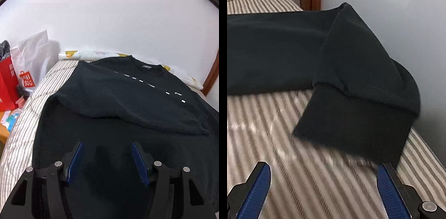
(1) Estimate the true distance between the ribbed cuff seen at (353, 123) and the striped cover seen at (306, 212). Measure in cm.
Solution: It comes to 8.0 cm.
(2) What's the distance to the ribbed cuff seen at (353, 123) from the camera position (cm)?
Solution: The depth is 16.8 cm.
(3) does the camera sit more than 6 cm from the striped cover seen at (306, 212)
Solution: yes
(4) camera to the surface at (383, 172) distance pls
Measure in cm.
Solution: The surface at (383, 172) sits about 10.2 cm away.
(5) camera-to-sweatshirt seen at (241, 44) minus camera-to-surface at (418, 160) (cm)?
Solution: Roughly 6.8 cm farther from the camera.
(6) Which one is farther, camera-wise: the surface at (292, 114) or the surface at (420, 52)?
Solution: The surface at (420, 52) is more distant.
